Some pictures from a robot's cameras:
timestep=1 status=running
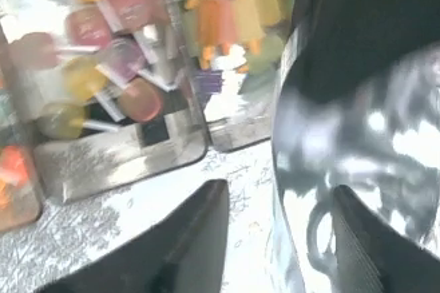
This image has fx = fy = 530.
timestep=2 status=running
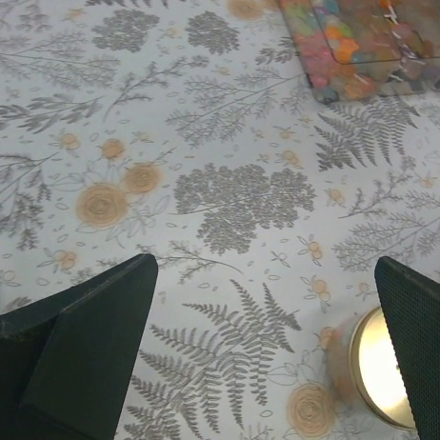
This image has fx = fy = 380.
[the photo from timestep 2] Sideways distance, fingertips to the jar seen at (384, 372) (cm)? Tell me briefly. Around 7.9 cm right.
